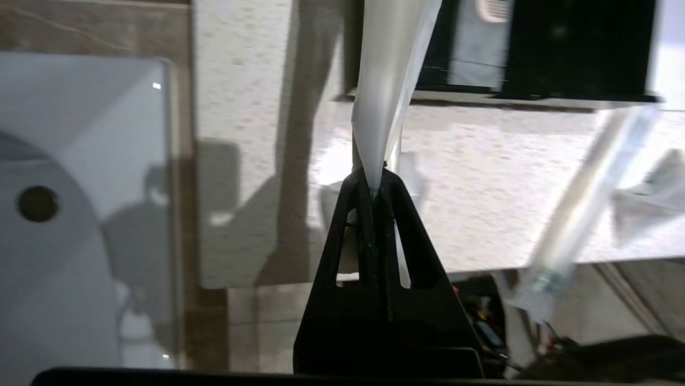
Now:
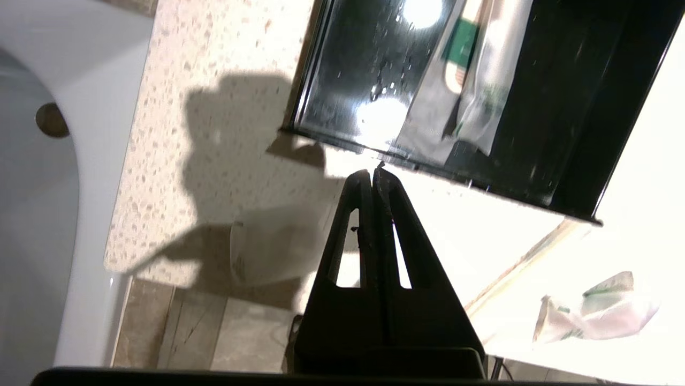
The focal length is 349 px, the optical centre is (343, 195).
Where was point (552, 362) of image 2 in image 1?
[637, 254]
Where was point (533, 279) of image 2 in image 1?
[601, 179]
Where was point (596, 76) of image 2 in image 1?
out of view
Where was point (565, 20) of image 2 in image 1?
out of view
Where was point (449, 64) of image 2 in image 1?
out of view
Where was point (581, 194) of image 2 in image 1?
[626, 84]
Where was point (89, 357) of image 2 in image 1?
out of view
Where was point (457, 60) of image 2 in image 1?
out of view
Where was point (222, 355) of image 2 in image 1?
out of view
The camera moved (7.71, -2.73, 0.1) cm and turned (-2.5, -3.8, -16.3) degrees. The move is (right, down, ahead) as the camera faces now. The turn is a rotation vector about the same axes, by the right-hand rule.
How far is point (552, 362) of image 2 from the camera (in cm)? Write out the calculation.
In image 1: (637, 254)
Lens distortion: small
Corrected for the turn = (637, 254) rotated by (2.5, 3.8, 16.3) degrees = (646, 329)
Parallax in x = 646 - 552 = 94 px
Pixels from centre = 646 - 343 = 303 px
Depth = (focal length * move right - pixels from centre * move ahead) / parallax = (349 * 7.71 - 303 * 0.1) / 94 = (2690.79 - 30.3) / 94 = 2660.49 / 94 = 28.3 cm
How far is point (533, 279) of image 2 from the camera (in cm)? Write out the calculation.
In image 1: (601, 179)
Lens distortion: small
Corrected for the turn = (601, 179) rotated by (2.5, 3.8, 16.3) degrees = (634, 243)
Parallax in x = 634 - 533 = 101 px
Pixels from centre = 634 - 343 = 291 px
Depth = (focal length * move right - pixels from centre * move ahead) / parallax = (349 * 7.71 - 291 * 0.1) / 101 = (2690.79 - 29.1) / 101 = 2661.69 / 101 = 26.4 cm
